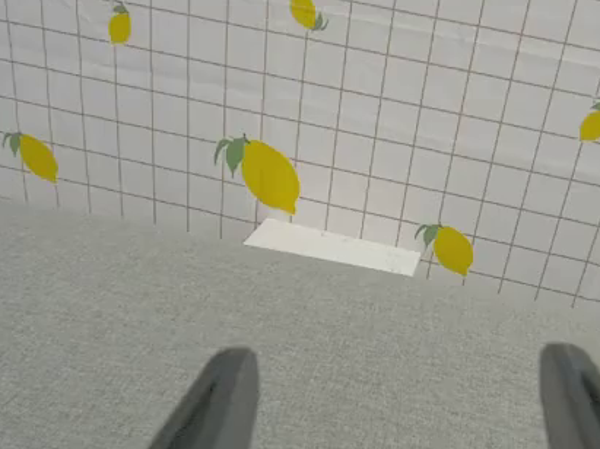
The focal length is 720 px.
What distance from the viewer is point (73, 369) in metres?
0.296

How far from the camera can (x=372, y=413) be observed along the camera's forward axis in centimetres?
28.1

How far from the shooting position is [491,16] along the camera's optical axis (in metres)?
0.794

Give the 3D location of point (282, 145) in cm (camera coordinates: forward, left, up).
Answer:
(92.1, 2.0, 10.0)

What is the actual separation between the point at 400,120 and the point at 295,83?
13.3 centimetres

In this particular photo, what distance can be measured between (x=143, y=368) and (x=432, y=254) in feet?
2.184

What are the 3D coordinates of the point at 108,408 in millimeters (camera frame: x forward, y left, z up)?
(274, 73, -71)

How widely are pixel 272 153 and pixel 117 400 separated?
671 millimetres

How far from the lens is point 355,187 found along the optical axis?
915 mm

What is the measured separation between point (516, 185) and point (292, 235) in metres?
0.289

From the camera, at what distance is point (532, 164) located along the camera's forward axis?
840 mm

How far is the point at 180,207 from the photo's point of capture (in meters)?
0.995

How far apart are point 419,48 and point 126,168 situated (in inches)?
16.65

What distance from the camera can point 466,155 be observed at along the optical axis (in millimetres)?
859

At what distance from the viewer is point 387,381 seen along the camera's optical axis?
0.304 metres

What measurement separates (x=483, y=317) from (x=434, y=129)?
1.676 ft

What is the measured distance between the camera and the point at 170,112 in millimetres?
947

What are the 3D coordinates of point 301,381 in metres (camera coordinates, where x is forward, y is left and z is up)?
(0.299, 0.000, -0.066)
